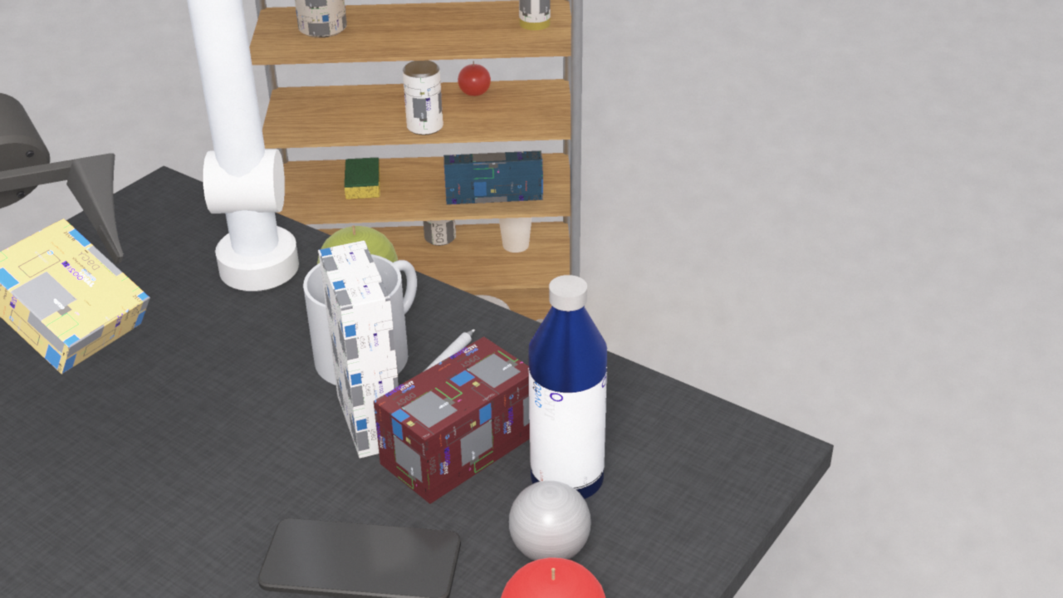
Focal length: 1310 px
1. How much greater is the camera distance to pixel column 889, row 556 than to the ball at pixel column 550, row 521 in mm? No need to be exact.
~1189mm
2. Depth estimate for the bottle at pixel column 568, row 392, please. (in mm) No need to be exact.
~1052mm
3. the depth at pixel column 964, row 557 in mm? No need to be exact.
~2212mm
